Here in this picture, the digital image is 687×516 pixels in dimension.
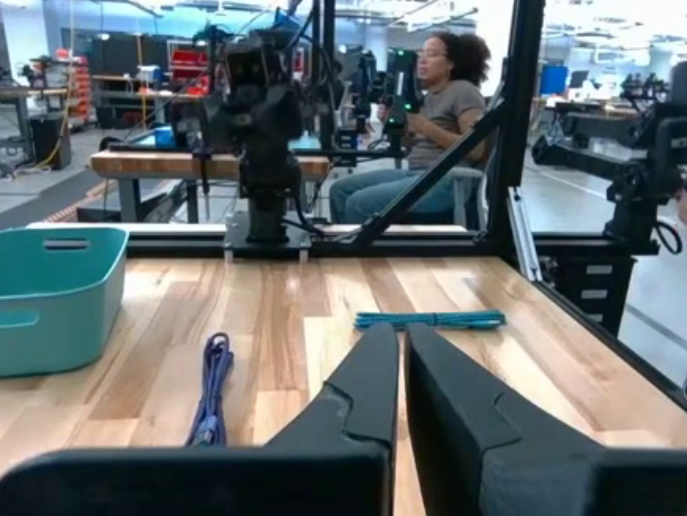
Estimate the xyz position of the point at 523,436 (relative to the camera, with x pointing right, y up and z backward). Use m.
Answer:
(0.022, -0.022, -0.061)

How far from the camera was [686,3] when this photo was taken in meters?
3.970

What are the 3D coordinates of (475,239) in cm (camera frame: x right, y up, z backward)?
(20.5, 2.9, -78.5)

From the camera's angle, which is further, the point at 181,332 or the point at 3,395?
the point at 181,332

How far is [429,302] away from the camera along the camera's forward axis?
2.020 feet

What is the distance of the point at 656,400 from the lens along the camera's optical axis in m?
0.428

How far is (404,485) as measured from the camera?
1.106ft

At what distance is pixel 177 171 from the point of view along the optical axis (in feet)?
5.504

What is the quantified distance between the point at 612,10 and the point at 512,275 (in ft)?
14.672

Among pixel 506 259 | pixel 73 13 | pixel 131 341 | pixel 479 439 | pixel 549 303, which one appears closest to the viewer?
pixel 479 439

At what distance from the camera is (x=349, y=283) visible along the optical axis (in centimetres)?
66.4

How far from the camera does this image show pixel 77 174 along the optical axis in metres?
5.109

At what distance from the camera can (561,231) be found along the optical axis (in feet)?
2.745

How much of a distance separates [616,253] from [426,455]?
81.8cm

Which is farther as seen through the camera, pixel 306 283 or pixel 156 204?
pixel 156 204

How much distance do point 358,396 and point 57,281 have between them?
2.034 ft

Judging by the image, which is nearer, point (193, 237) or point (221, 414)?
point (221, 414)

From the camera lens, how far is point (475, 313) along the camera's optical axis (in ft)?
1.810

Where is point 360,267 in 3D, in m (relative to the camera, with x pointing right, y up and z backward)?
(0.024, -0.013, -0.717)

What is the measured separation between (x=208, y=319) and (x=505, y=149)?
471 mm

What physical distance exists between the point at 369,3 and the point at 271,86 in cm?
373.6

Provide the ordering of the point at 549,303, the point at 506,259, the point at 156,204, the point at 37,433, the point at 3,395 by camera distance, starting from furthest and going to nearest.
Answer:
the point at 156,204
the point at 506,259
the point at 549,303
the point at 3,395
the point at 37,433

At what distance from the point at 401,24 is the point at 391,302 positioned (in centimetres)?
384.6
